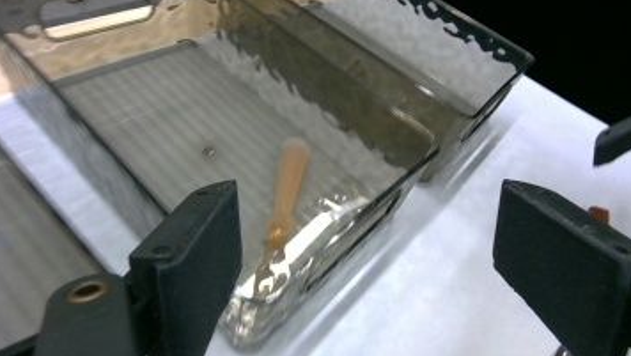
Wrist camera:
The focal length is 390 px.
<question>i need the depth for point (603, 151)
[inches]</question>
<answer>8.9</answer>
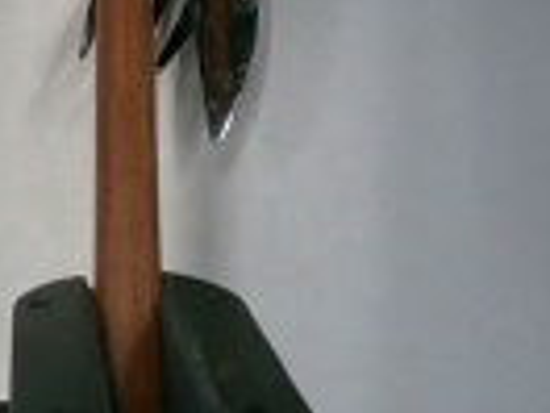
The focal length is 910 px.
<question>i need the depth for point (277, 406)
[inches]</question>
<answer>3.1</answer>
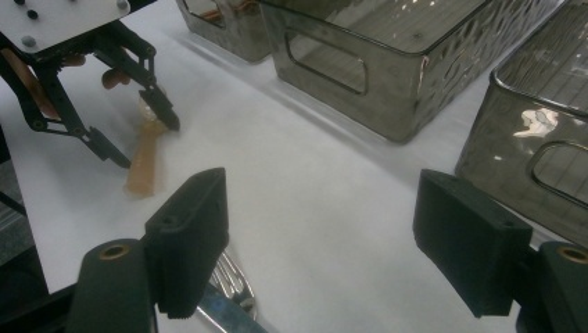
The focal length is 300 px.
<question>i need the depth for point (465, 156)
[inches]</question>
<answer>7.1</answer>
